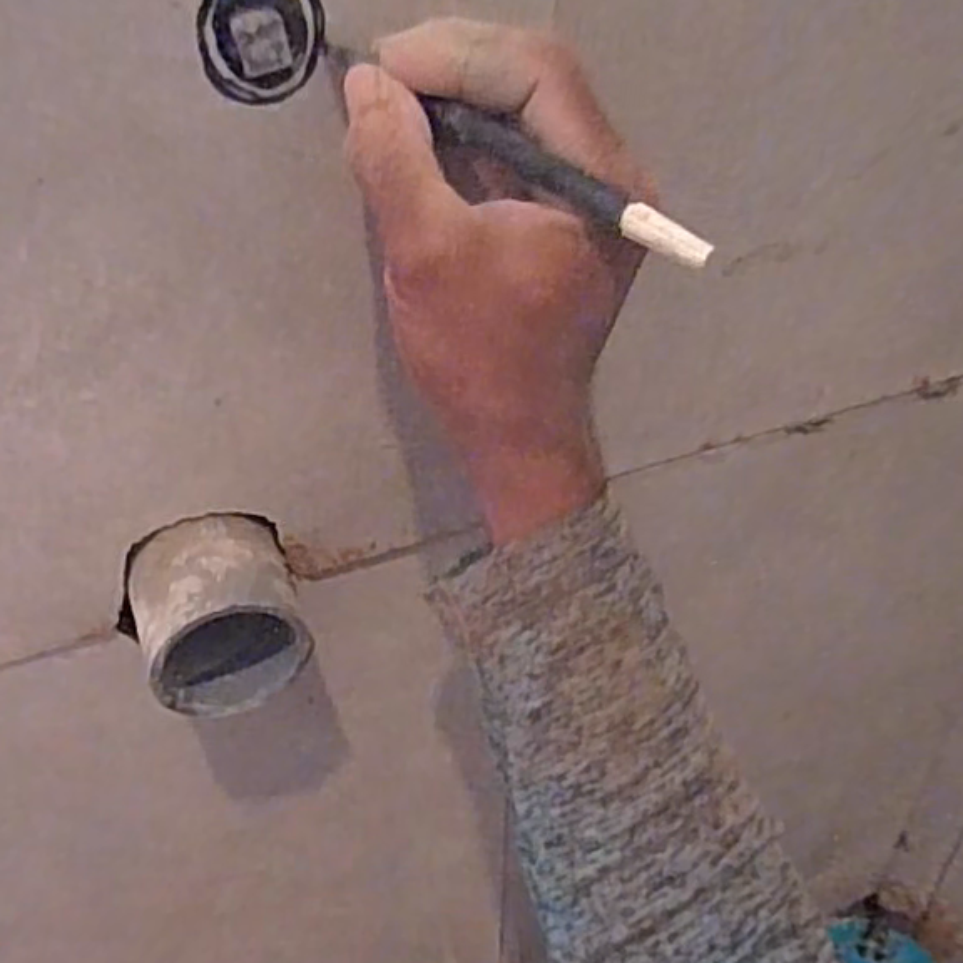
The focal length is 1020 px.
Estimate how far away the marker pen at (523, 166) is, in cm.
27.3
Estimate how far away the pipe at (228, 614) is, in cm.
37.5
